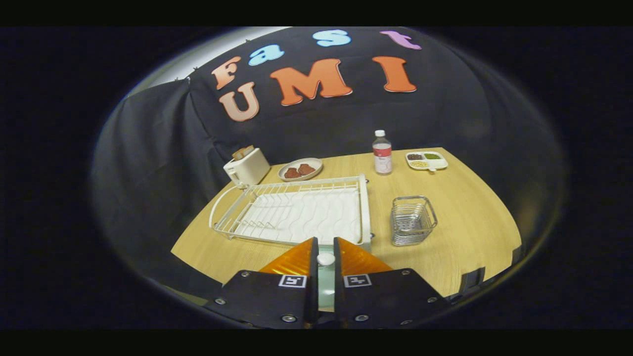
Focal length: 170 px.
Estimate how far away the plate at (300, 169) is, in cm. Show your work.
Real span ~ 20.5 cm
Endpoints: (278, 175), (322, 165)
Span in the image = sqrt((322 - 278)**2 + (175 - 165)**2) = 45 px
Distance = focal length * real span / span in the image = 170 * 20.5 / 45 = 77.4 cm
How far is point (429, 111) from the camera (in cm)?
52.7
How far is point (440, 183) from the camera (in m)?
0.416
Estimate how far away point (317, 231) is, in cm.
43.7
